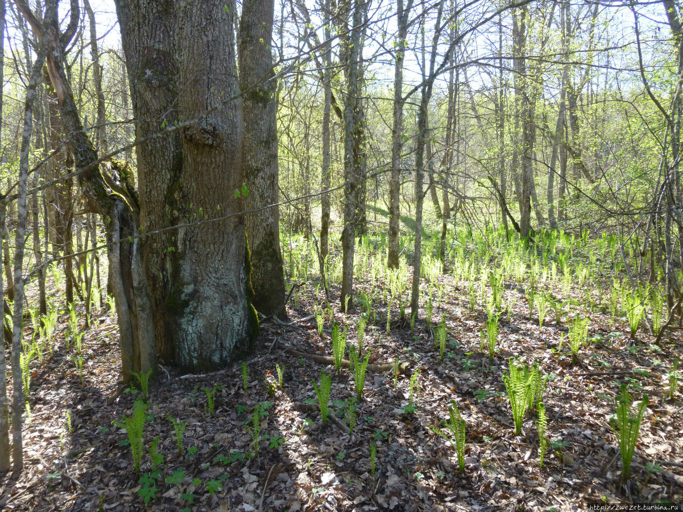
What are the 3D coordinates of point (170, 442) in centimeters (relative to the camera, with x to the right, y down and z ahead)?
(-119, 130, 249)

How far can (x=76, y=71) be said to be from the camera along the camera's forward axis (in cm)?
686

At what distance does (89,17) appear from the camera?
5.31 meters

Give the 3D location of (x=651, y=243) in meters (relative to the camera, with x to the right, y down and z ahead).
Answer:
(3.15, -0.13, 3.63)

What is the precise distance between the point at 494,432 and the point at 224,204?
2.66 metres

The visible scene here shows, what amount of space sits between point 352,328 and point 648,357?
107 inches

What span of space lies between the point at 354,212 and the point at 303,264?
8.45 feet

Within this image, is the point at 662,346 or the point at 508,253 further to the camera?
the point at 508,253

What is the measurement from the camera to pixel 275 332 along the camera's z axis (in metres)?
3.91

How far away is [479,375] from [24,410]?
149 inches

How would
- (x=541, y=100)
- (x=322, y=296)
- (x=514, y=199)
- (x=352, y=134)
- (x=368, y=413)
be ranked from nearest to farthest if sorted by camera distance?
(x=368, y=413) < (x=352, y=134) < (x=322, y=296) < (x=541, y=100) < (x=514, y=199)

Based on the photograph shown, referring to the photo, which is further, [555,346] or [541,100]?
[541,100]

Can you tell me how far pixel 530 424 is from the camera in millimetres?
2422

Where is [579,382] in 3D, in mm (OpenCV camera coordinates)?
(1903, 1008, 2852)

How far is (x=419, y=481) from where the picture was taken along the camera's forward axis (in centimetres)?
208

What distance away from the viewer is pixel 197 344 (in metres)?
3.14

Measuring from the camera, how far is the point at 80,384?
3.25 meters

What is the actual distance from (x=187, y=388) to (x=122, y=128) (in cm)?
558

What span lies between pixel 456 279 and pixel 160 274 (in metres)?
4.06

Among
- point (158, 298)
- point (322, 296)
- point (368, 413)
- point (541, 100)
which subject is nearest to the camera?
point (368, 413)

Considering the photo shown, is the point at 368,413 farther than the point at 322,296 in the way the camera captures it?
No

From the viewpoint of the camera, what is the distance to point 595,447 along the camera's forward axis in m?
2.21

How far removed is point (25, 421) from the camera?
277cm
